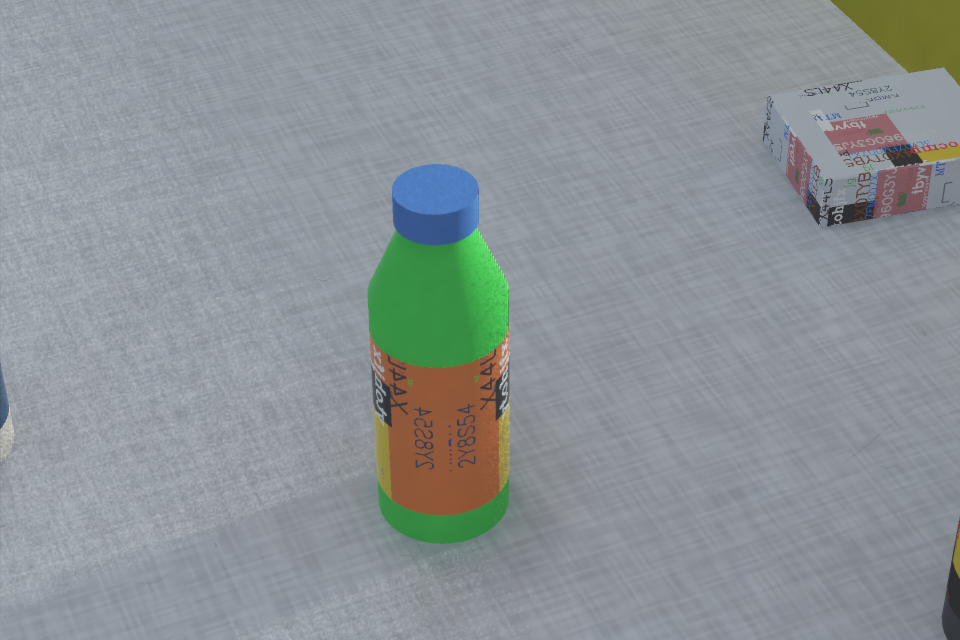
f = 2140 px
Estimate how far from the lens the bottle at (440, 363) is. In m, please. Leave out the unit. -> 0.751
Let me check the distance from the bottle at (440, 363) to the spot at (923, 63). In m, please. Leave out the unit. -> 0.842
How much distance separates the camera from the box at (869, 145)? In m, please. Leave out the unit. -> 0.963
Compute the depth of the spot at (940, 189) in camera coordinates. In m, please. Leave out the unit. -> 0.964
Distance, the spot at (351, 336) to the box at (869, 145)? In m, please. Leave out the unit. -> 0.253
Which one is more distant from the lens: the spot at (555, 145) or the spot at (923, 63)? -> spot at (923, 63)
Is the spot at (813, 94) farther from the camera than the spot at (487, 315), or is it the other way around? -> spot at (813, 94)
